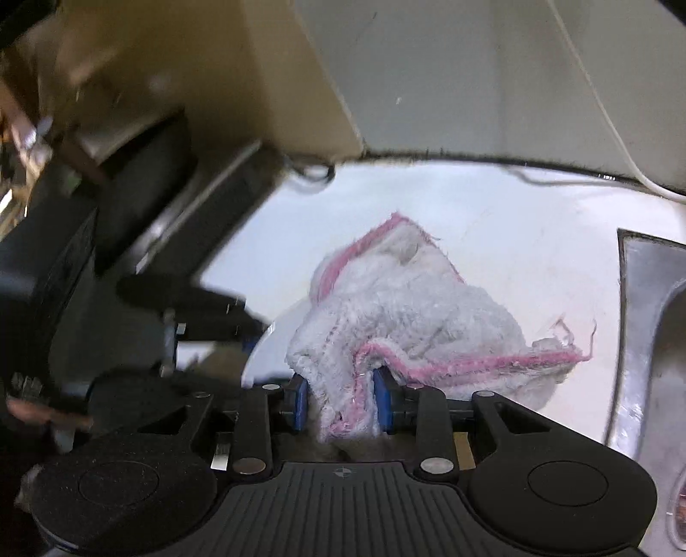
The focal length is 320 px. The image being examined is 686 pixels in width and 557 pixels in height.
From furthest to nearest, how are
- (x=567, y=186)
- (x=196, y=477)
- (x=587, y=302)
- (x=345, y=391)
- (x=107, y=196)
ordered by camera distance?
1. (x=107, y=196)
2. (x=567, y=186)
3. (x=587, y=302)
4. (x=345, y=391)
5. (x=196, y=477)

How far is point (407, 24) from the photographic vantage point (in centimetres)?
23.1

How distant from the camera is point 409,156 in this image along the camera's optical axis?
0.355m

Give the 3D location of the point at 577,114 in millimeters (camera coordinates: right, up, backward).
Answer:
(237, 180, -211)

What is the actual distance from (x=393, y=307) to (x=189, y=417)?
0.282 feet

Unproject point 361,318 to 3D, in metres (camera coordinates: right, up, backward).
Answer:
(0.009, -0.009, -0.124)

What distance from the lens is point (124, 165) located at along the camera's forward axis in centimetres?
26.5

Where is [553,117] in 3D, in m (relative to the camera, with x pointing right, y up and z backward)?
(0.219, 0.181, -0.233)

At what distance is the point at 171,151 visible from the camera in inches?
12.42

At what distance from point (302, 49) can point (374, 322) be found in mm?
373

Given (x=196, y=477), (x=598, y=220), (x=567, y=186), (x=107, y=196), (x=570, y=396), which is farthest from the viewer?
(x=107, y=196)

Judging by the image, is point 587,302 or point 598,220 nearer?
point 587,302

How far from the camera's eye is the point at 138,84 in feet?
1.564

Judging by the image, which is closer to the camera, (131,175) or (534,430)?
(534,430)

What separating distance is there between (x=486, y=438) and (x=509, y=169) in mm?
298

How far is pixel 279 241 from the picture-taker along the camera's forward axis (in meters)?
0.348

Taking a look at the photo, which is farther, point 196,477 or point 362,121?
point 362,121

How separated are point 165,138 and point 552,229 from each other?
1.324ft

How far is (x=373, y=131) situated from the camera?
1.254 feet

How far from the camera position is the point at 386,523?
42 millimetres

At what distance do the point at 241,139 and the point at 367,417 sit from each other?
42.1 centimetres

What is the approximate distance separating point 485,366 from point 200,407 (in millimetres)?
101

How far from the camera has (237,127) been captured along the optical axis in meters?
0.487
